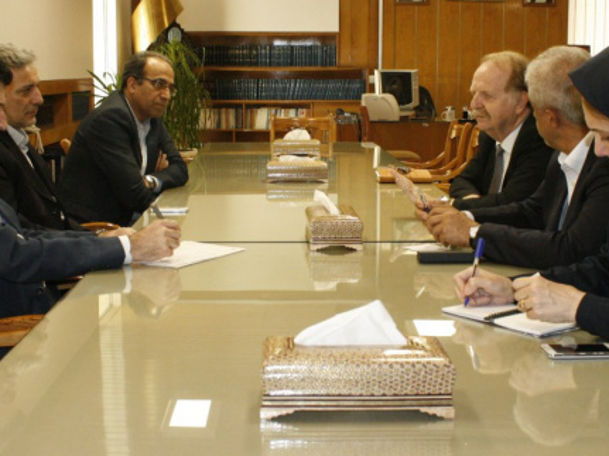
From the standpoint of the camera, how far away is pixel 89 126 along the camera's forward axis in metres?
4.38

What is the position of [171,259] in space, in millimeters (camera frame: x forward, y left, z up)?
(2490, 352, -82)

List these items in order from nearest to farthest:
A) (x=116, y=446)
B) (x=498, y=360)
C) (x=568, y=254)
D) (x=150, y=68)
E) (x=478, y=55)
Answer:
(x=116, y=446) → (x=498, y=360) → (x=568, y=254) → (x=150, y=68) → (x=478, y=55)

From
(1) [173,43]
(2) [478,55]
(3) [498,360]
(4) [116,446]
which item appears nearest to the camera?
(4) [116,446]

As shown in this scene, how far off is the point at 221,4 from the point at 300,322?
9.62 metres

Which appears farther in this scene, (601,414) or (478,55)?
(478,55)

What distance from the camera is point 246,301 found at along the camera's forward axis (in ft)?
6.71

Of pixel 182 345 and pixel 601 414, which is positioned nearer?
pixel 601 414

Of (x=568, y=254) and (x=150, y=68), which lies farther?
(x=150, y=68)

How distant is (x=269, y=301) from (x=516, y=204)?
143 cm

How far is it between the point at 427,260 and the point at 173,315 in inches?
31.5

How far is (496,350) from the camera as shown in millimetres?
1679

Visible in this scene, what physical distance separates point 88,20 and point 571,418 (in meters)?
8.64

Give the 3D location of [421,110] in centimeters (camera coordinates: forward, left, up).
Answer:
(1025, -127, 128)

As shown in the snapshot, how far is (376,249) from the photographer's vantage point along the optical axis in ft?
8.78

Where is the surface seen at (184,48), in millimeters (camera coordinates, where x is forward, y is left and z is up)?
(9284, 1193, 1782)

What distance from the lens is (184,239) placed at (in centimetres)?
285

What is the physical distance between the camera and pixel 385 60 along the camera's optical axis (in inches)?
456

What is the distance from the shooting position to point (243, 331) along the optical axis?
5.93 ft

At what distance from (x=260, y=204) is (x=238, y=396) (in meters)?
2.21

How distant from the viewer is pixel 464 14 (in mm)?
11684

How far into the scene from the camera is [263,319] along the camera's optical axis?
74.3 inches

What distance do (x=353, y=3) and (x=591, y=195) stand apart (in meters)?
9.27
